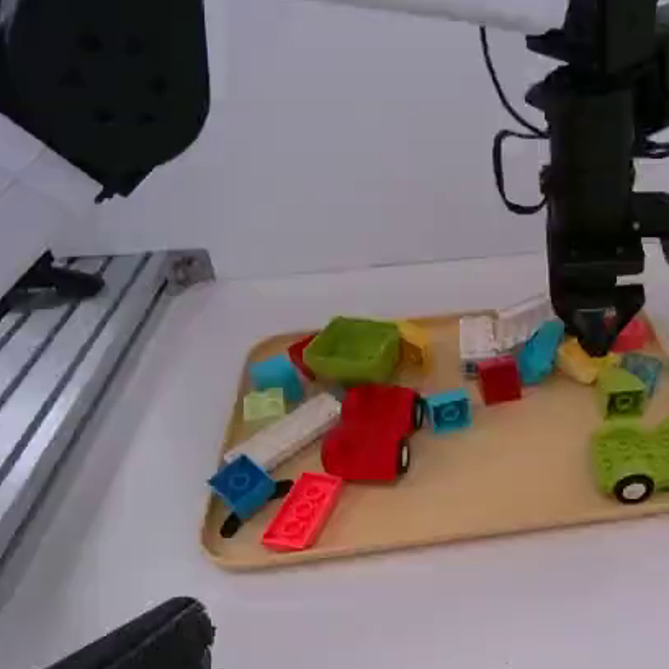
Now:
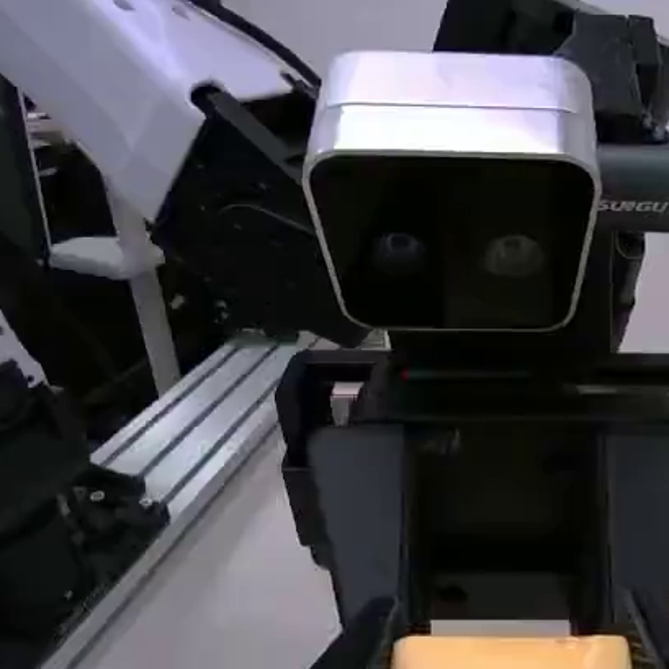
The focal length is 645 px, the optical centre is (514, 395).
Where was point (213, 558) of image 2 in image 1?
[55, 570]
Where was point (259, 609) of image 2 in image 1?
[126, 615]
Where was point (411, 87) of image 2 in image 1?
moved
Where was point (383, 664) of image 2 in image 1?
on the gripper
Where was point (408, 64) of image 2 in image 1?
moved
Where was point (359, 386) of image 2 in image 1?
moved
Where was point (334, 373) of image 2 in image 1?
moved
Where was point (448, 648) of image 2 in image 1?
moved
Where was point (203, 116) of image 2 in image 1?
moved
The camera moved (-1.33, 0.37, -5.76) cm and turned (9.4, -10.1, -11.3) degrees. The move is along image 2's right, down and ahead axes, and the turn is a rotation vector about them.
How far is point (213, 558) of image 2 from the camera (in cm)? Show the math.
Match in image 1: (55, 570)
Lens distortion: too large to triangulate
Depth ~ 51.5 cm
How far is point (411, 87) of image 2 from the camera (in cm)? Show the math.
Match in image 1: it moved, so can't triangulate
Depth ~ 9.1 cm
